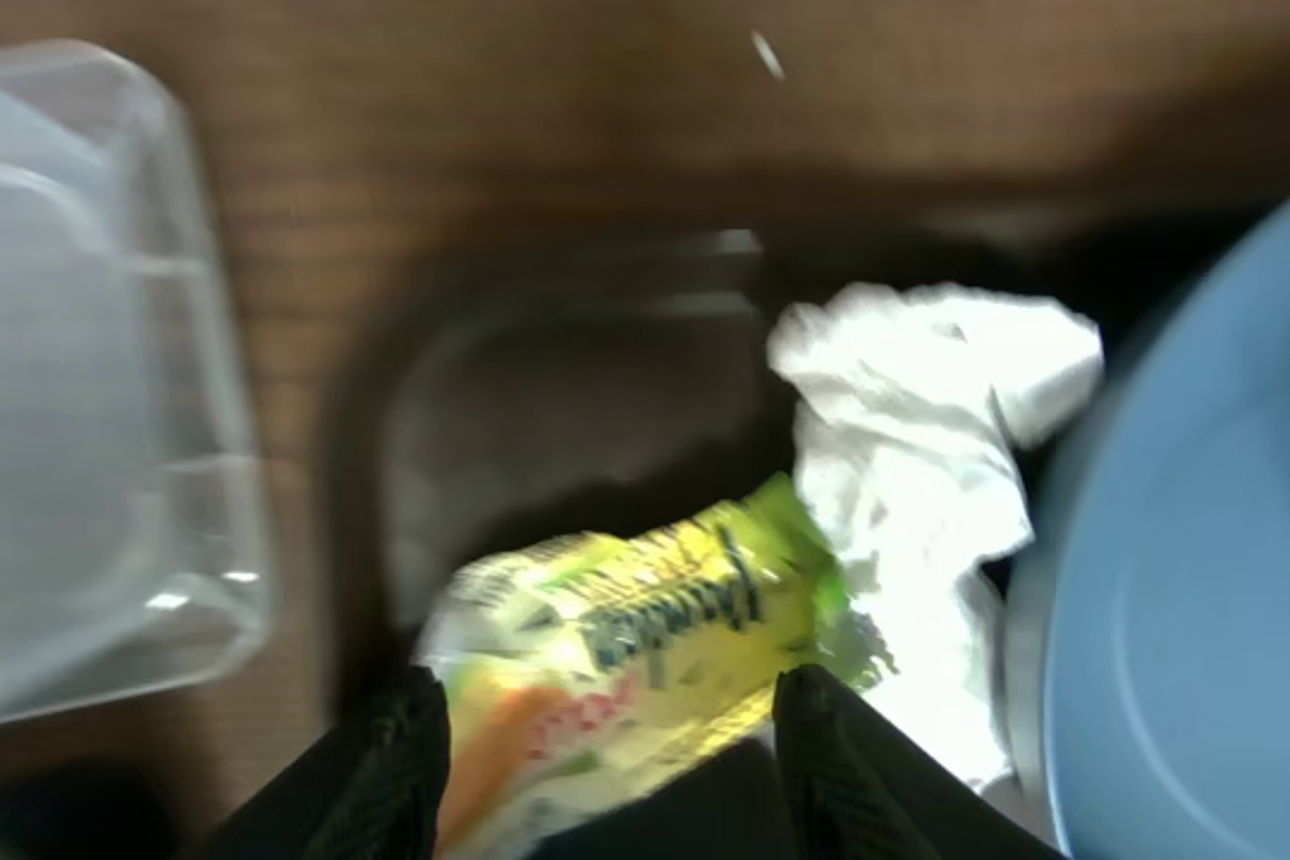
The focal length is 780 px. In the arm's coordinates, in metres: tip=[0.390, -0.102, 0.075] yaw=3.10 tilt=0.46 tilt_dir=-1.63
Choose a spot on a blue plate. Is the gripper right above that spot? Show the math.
Blue plate: at (1183, 672)
Where the gripper would land: (595, 603)
Gap right in the picture ≈ 0.131 m
Gap up in the picture ≈ -0.019 m
Picture right, in the arm's axes = (cos(yaw), sin(yaw)) = (cos(3.10), sin(3.10)) = (-0.999, 0.042)
Picture up, in the arm's axes = (-sin(yaw), cos(yaw)) = (-0.042, -0.999)
Move = gap right * picture right + gap up * picture up = 0.131 * (-0.999, 0.042) + (-0.019) * (-0.042, -0.999) = (-0.130, 0.024) m
Goal = tip + move = (0.390, -0.102) + (-0.130, 0.024) = (0.260, -0.078) m
Length of the move = sqrt((-0.130)^2 + 0.024^2) = 0.132 m
Lined up (within 0.02 m)? 0.132 >= 0.02, so no
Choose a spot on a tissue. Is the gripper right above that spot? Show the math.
Tissue: at (944, 371)
Where the gripper would land: (595, 603)
Gap right in the picture ≈ 0.060 m
Gap up in the picture ≈ 0.045 m
Picture right, in the arm's axes = (cos(yaw), sin(yaw)) = (cos(3.10), sin(3.10)) = (-0.999, 0.042)
Picture up, in the arm's axes = (-sin(yaw), cos(yaw)) = (-0.042, -0.999)
Move = gap right * picture right + gap up * picture up = 0.060 * (-0.999, 0.042) + 0.045 * (-0.042, -0.999) = (-0.062, -0.042) m
Goal = tip + move = (0.390, -0.102) + (-0.062, -0.042) = (0.328, -0.144) m
Length of the move = sqrt((-0.062)^2 + (-0.042)^2) = 0.075 m
Lined up (within 0.02 m)? 0.075 >= 0.02, so no
